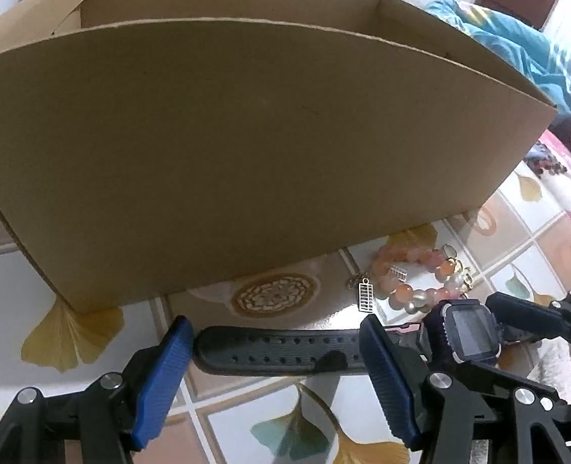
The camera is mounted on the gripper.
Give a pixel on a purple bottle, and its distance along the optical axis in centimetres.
This photo doesn't show any purple bottle.
